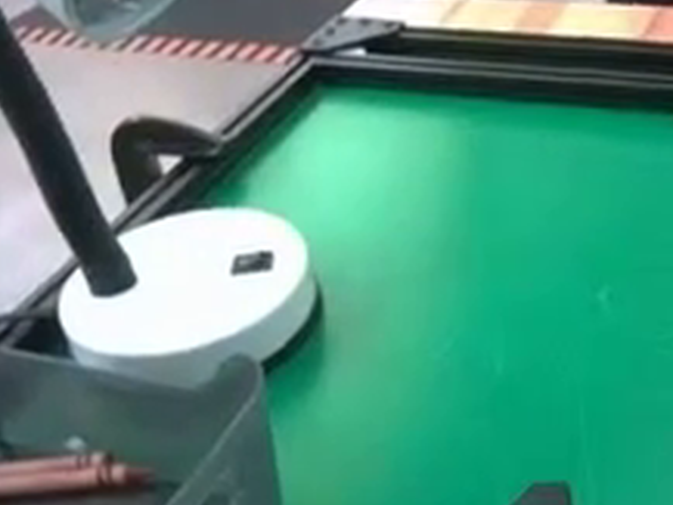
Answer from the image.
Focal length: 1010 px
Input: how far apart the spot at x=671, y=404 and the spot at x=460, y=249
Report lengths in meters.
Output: Roughly 0.168 m
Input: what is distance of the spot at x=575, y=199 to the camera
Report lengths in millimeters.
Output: Roughly 580 mm
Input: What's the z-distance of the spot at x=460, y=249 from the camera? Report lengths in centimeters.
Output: Roughly 55.9 cm
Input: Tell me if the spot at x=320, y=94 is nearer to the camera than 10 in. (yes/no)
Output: No
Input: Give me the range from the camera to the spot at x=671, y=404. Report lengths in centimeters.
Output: Roughly 42.8 cm
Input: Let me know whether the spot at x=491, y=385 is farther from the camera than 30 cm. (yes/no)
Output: Yes
